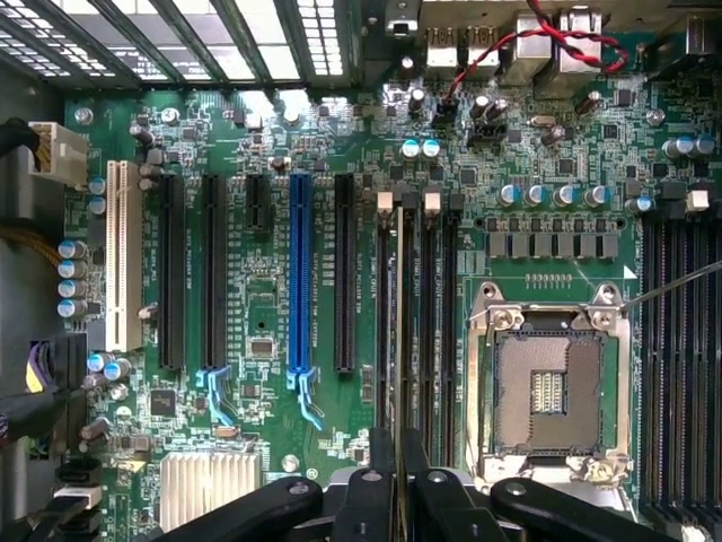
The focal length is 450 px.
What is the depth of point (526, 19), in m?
0.180
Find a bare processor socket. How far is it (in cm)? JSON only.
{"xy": [549, 390], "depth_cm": 20.8}
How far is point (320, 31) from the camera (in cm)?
16.3
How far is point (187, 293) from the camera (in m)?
0.211
